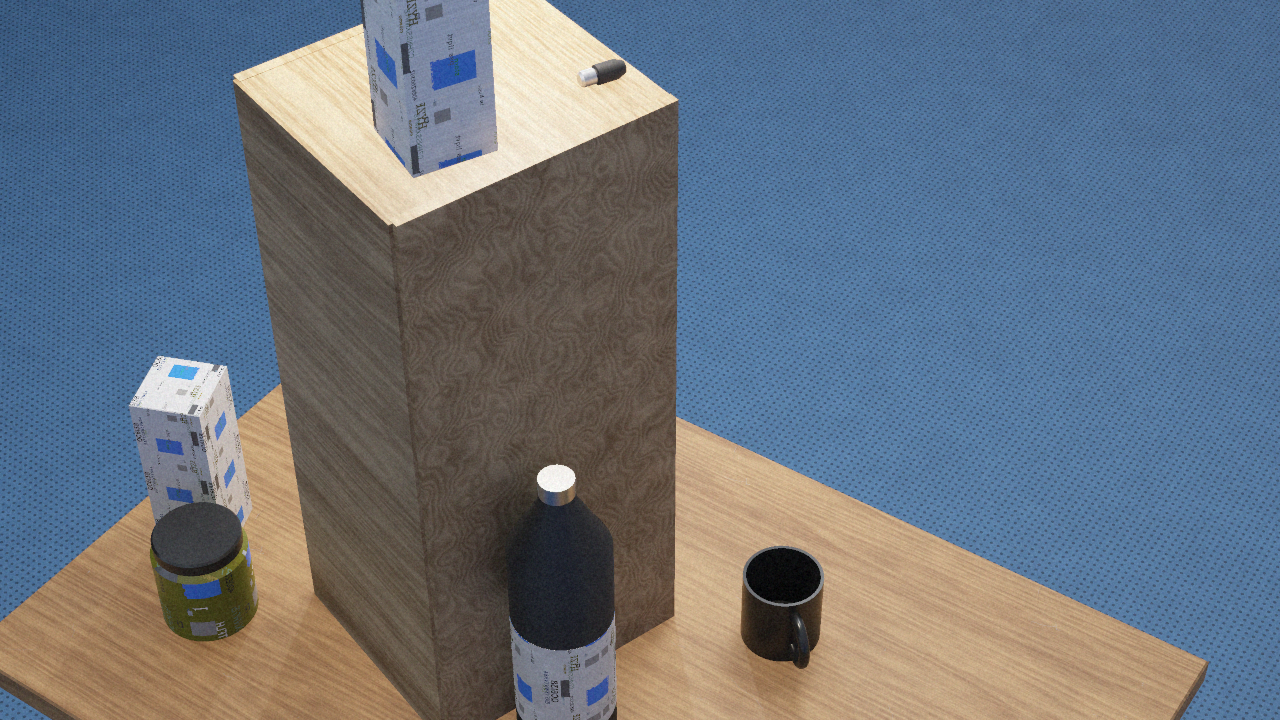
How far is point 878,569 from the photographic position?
6.692 ft

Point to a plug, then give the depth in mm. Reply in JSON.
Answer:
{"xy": [602, 73], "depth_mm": 1613}

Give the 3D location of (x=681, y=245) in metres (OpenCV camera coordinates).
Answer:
(0.065, -0.180, 3.389)

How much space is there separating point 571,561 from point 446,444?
143 mm

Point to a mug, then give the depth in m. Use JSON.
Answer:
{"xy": [778, 621], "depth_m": 1.921}

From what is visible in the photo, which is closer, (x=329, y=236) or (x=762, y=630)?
(x=329, y=236)

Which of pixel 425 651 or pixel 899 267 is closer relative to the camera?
pixel 425 651

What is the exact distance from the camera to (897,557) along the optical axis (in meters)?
2.051

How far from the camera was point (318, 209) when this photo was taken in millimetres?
1597

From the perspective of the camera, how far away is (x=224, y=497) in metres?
2.021

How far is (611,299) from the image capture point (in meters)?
1.688

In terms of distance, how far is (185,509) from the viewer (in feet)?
6.428

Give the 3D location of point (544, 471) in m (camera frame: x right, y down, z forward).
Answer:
(-0.075, 0.088, 1.700)

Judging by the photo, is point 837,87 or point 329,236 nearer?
point 329,236

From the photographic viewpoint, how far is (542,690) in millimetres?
1807

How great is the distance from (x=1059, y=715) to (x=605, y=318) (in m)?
0.570

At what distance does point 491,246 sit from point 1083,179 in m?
2.121

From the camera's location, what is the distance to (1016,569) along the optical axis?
9.446 feet

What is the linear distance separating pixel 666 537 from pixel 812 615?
14.9cm
